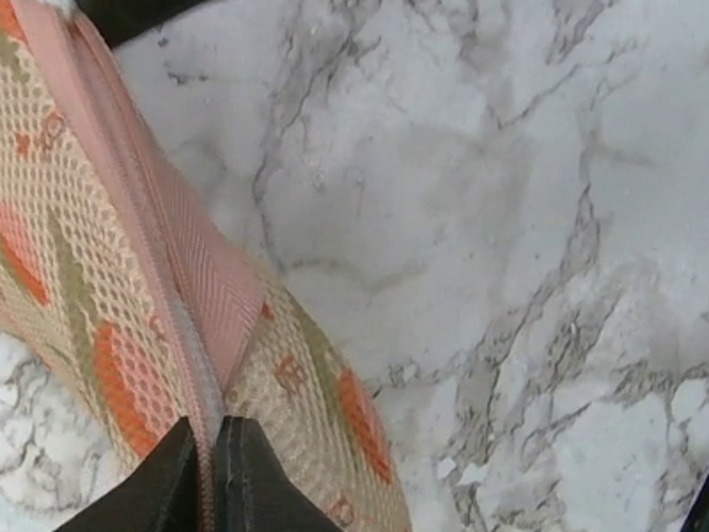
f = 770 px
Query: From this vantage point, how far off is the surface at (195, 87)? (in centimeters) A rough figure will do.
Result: Looks like 32 cm.
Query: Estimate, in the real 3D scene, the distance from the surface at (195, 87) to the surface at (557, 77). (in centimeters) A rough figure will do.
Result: Around 14 cm.
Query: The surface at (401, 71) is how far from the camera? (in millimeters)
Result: That's 318 mm.
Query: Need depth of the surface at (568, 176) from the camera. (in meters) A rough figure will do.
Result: Roughly 0.31 m from the viewpoint.
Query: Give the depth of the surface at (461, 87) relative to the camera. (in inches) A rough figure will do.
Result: 12 in from the camera.
